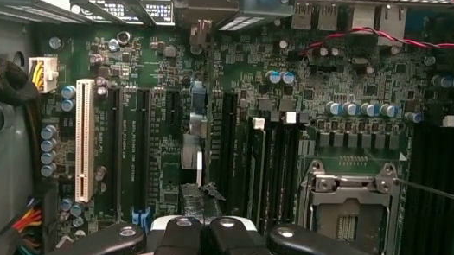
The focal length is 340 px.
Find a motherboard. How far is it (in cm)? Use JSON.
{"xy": [289, 115], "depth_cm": 22.9}
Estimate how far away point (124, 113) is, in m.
0.25
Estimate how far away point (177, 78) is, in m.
0.24
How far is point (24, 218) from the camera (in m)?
0.21
